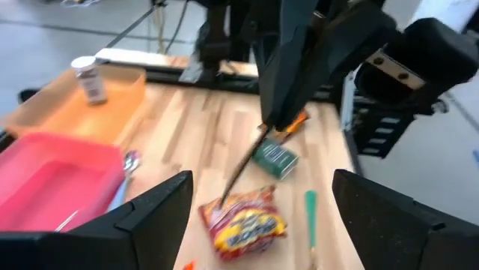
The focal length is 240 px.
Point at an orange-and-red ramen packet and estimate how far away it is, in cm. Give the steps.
Location: (247, 225)
Edge pixels: (209, 234), (277, 213)
Span in the image = √((277 - 209)² + (234 - 213)²) = 71 px
Physical span ≈ 11.1 cm
Distance = focal length × physical span / span in the image = 240 × 11.1 / 71 = 37.5 cm
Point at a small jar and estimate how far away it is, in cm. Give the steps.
Location: (84, 66)
Edge pixels: (81, 57), (96, 103)
Span in the image = √((96 - 81)² + (103 - 57)²) = 48 px
Physical span ≈ 11.2 cm
Distance = focal length × physical span / span in the image = 240 × 11.2 / 48 = 56.0 cm
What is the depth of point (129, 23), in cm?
326.9
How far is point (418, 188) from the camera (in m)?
1.536
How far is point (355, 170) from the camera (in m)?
0.518
